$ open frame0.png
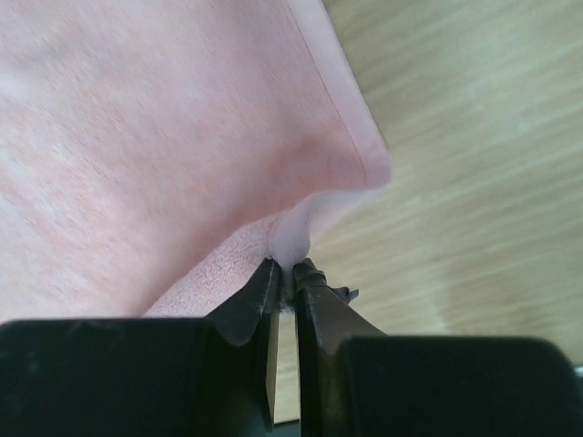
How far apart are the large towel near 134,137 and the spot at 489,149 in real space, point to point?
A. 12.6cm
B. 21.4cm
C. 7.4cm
B
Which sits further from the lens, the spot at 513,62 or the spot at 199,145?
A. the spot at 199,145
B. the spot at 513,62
A
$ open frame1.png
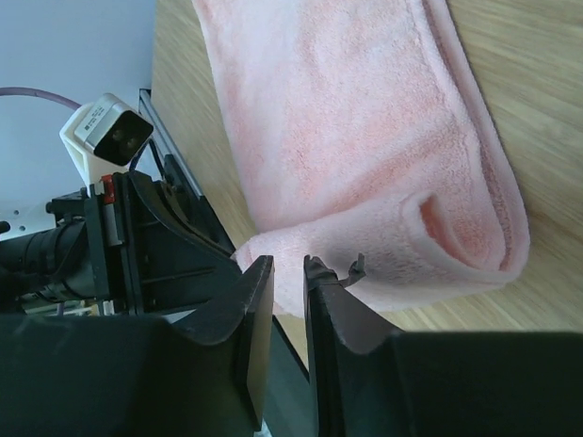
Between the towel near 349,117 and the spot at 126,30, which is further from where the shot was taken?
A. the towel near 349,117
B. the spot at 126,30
B
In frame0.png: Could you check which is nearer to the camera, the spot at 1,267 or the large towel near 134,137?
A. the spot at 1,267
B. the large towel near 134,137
B
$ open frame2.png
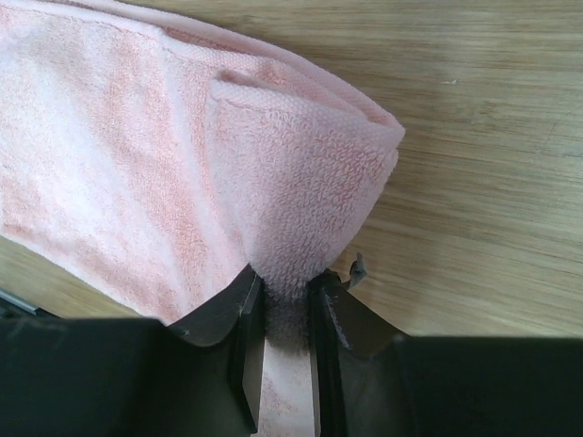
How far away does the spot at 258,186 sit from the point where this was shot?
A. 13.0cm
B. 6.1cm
A
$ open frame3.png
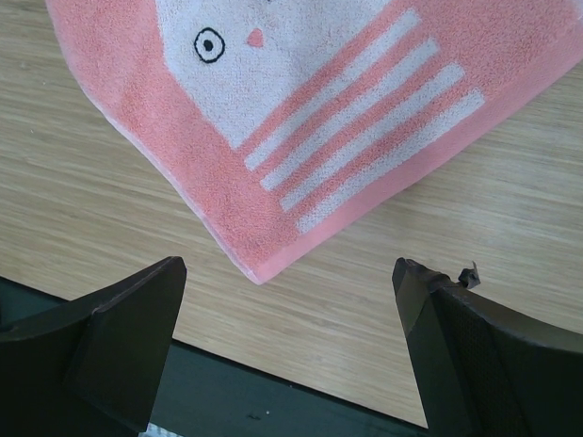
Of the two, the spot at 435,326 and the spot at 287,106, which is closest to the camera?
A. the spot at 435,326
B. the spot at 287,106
A
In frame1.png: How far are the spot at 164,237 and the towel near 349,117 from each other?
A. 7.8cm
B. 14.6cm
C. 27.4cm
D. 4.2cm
B
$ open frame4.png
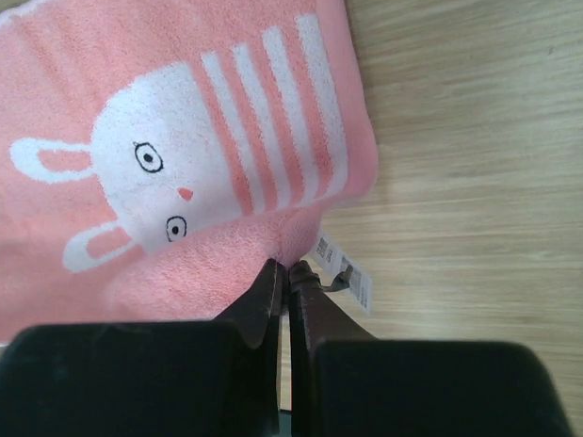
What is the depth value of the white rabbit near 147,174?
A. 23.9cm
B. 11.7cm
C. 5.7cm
A
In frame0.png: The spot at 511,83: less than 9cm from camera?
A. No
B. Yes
A
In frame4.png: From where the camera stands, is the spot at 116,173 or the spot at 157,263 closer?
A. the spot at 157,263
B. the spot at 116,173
A
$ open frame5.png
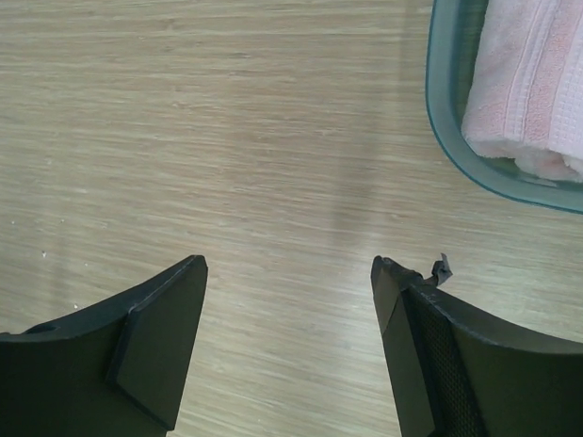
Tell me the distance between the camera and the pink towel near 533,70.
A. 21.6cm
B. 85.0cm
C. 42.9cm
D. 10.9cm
A
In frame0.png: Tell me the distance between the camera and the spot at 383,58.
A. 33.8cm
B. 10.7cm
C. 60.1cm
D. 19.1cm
D
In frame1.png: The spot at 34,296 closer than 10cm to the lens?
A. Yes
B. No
B
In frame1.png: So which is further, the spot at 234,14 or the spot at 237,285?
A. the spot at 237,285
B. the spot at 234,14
B
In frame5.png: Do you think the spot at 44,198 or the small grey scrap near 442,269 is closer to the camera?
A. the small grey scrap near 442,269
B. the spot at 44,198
A
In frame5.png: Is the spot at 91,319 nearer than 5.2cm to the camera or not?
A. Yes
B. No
B
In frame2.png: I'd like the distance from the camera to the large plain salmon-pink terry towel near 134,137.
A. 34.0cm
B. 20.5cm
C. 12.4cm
B
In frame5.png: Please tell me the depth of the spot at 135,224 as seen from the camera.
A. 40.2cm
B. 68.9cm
A
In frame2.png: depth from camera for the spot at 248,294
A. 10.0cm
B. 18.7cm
A
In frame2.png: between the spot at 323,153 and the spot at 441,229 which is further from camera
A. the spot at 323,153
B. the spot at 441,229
B
